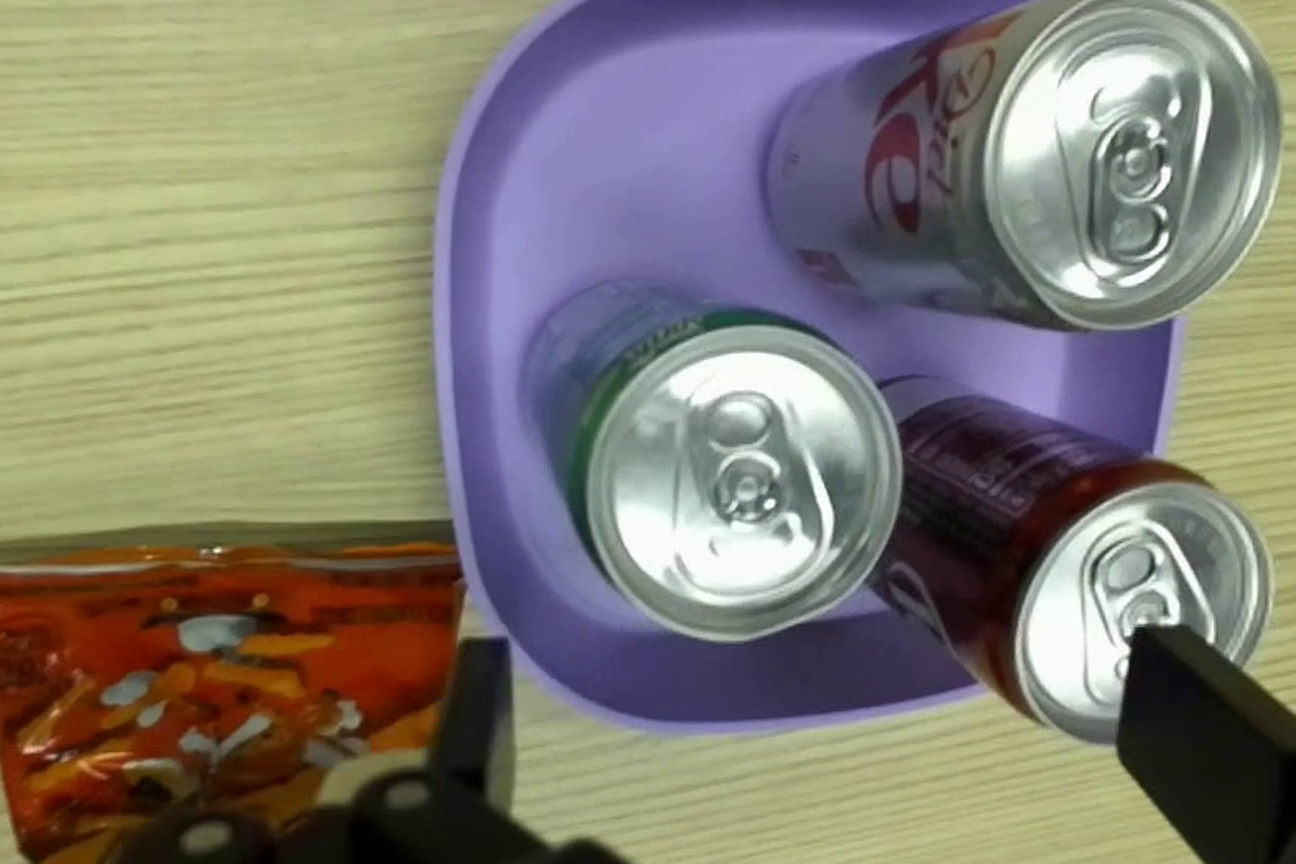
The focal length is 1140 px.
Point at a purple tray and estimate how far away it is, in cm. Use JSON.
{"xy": [612, 129], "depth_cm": 26.6}
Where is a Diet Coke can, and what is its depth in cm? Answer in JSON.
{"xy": [1027, 165], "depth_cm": 18.3}
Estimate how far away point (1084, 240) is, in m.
0.187
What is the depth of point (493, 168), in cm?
25.9
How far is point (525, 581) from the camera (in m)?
0.290
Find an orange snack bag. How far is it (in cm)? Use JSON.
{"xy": [197, 671], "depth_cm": 25.9}
